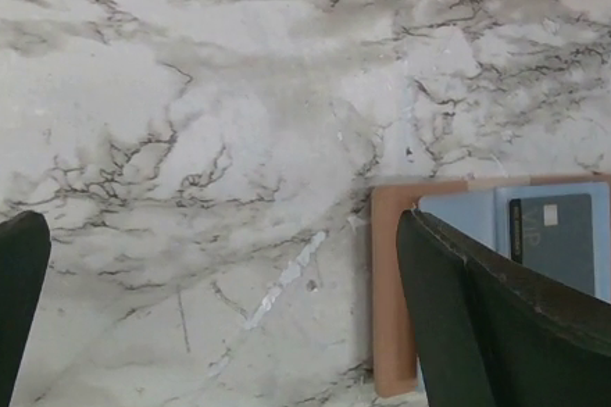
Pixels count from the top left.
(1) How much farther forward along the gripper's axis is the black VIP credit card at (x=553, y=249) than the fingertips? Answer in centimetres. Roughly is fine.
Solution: 8 cm
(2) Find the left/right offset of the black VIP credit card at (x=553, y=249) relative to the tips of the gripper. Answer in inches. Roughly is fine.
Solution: right by 7 in
